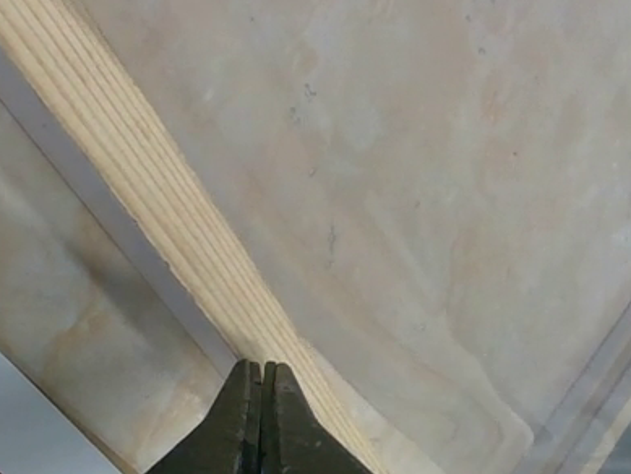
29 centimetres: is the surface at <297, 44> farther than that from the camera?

No.

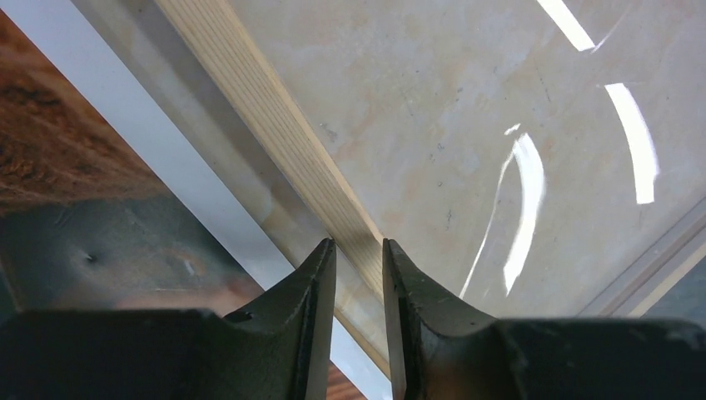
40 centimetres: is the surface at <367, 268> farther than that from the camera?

No.

